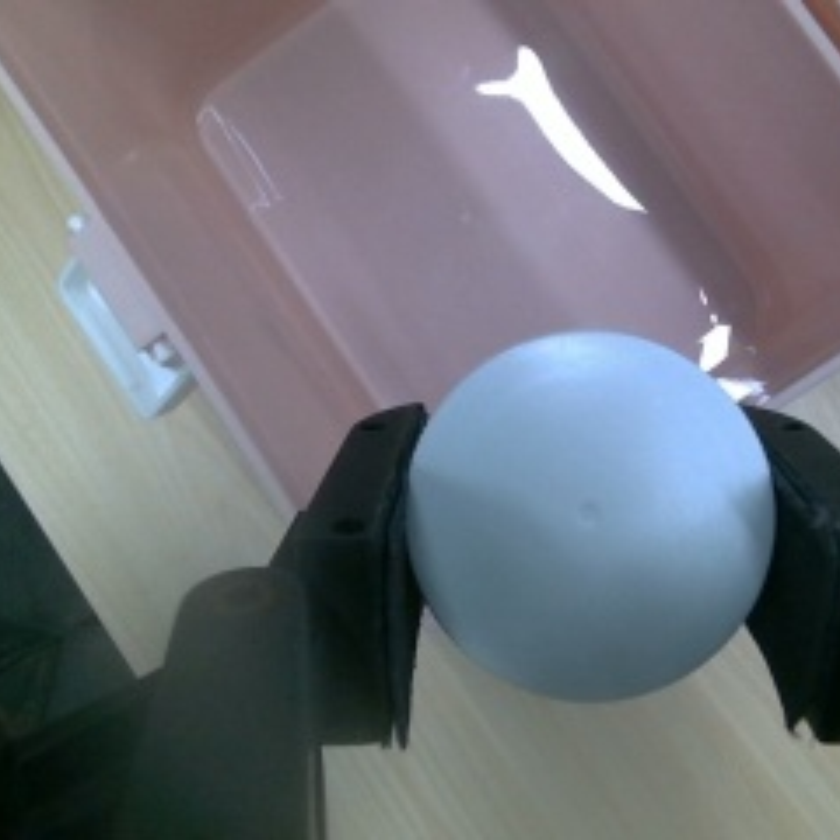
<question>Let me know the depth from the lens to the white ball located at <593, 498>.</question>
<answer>Approx. 8.3 cm.</answer>
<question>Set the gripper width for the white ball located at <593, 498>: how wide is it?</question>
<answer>Approx. 4.1 cm.</answer>
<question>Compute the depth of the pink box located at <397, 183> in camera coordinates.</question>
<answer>Approx. 29.6 cm.</answer>
